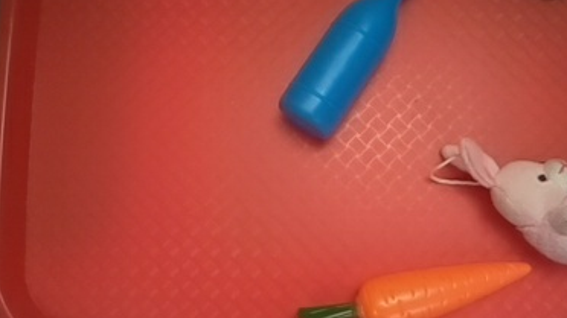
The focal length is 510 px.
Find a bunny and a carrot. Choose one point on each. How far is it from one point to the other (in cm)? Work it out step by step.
Bunny: at (534, 197), depth ≈ 23.9 cm
Carrot: at (407, 298), depth ≈ 25.3 cm
Offset in the image plane ≈ 7.8 cm
Depth offset = 25.3 − 23.9 = 1.4 cm
Straight-line distance = √(offset in the image plane² + depth offset²) = √(7.8² + 1.4²) = 7.9 cm
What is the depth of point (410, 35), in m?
0.278
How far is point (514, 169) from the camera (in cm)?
24.5
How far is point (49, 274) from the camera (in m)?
0.265
